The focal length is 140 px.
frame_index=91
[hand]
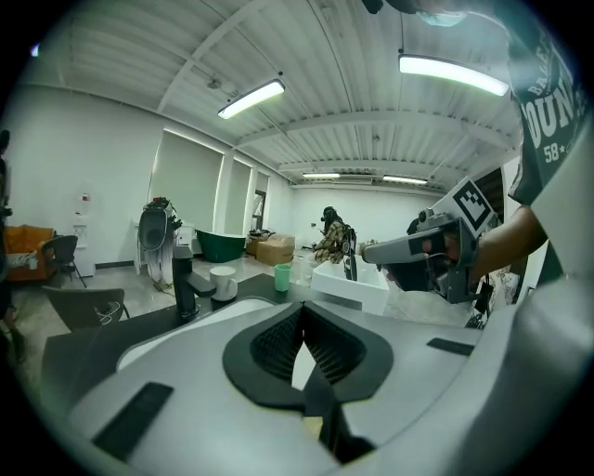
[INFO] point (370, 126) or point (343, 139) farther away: Point (343, 139).
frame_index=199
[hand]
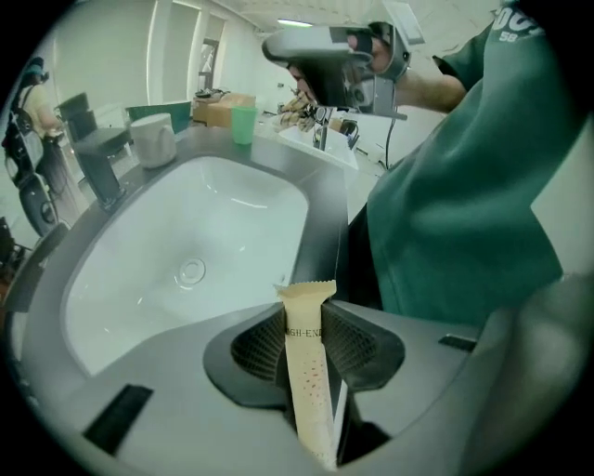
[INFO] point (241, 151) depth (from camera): 1.0ft.
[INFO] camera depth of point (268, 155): 1.1ft.
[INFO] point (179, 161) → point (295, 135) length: 5.3ft.
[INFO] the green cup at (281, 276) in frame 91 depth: 1.7ft.
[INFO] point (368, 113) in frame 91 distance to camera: 5.3ft.
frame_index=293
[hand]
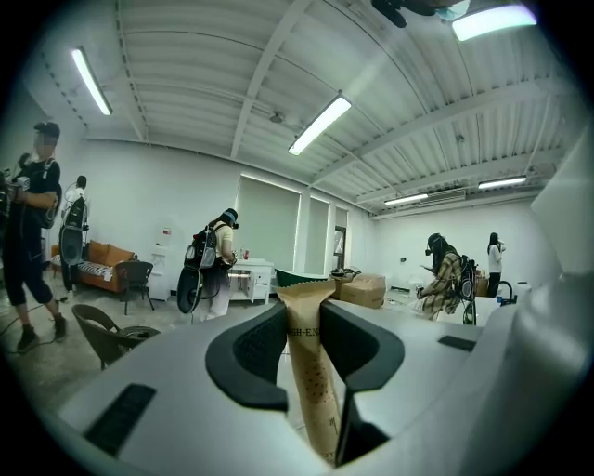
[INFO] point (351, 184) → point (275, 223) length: 7.4ft.
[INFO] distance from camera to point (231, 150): 7.8ft.
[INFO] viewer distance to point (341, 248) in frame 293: 14.6ft.
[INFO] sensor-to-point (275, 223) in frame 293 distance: 10.5ft.
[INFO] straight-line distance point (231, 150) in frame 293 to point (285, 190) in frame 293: 5.0ft.
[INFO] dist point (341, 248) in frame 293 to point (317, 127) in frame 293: 11.9ft.
